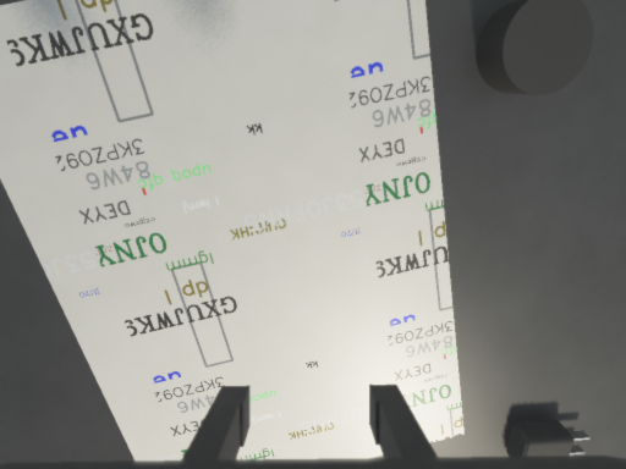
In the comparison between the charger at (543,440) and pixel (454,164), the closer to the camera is pixel (454,164).
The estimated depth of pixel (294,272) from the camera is 23.3cm.
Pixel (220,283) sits 23.0cm from the camera.
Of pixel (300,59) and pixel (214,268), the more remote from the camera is pixel (214,268).
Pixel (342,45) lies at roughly 19.6cm from the camera.
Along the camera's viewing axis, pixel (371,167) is 21.8cm out.
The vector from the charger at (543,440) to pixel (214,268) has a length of 23.9cm.
